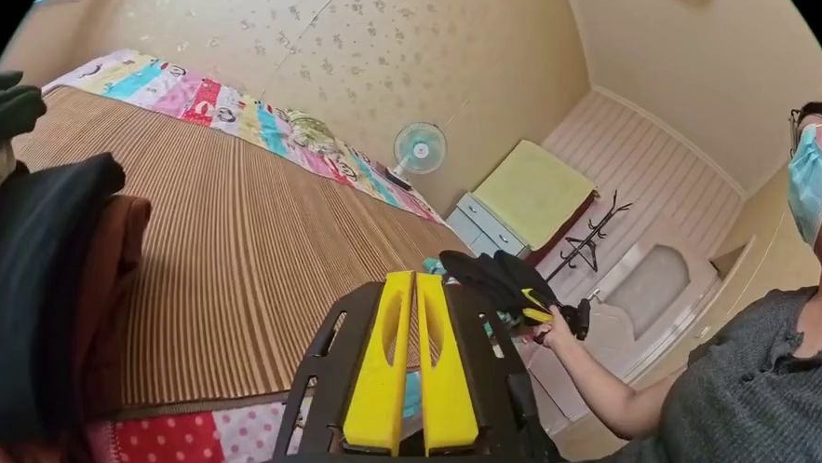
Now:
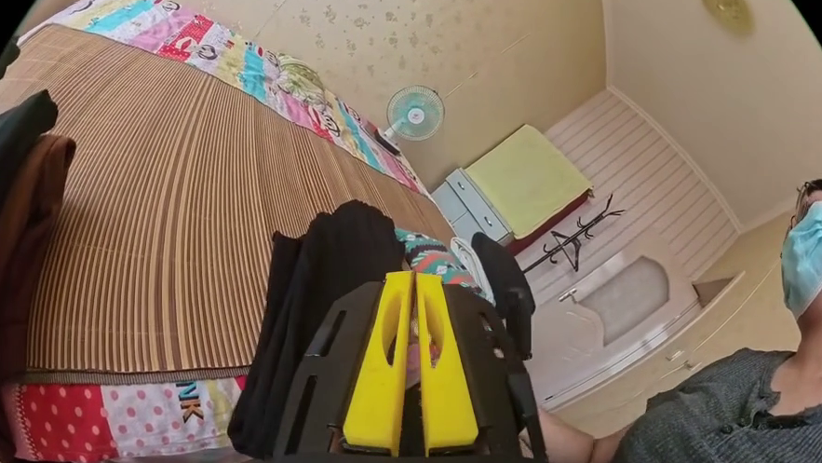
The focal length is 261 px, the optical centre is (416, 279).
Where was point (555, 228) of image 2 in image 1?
[568, 234]
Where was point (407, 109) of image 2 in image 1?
[412, 145]
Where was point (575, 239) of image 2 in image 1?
[590, 241]
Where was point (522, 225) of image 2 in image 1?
[537, 237]
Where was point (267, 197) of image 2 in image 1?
[316, 243]
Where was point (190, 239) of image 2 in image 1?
[265, 283]
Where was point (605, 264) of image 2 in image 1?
[623, 259]
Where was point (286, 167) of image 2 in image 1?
[323, 215]
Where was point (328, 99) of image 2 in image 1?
[339, 147]
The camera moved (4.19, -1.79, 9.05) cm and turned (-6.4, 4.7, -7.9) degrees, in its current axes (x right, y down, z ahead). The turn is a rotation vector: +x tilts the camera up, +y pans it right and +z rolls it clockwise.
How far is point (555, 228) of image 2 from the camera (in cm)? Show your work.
Same point in image 1: (568, 234)
Lens distortion: too large to triangulate
Depth ≈ 255.6 cm
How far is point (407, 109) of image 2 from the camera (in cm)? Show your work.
Same point in image 1: (412, 145)
Lens distortion: too large to triangulate
Depth ≈ 155.4 cm
